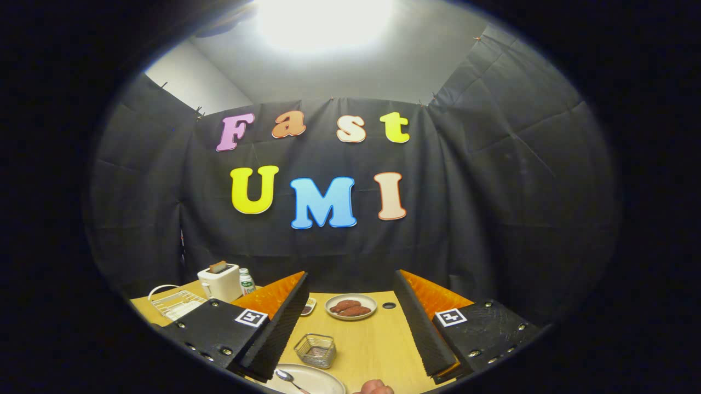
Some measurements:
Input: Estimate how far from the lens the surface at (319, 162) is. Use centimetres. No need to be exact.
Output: I'd say 96 centimetres.
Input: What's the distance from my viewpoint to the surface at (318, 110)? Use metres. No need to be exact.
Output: Approximately 1.01 metres.
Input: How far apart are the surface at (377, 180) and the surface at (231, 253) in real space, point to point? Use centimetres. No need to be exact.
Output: Roughly 98 centimetres.
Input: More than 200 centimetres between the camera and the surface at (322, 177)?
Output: no
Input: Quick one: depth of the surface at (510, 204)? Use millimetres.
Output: Somewhere near 535 millimetres.
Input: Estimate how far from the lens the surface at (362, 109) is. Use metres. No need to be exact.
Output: The camera is 1.06 metres from the surface at (362, 109).
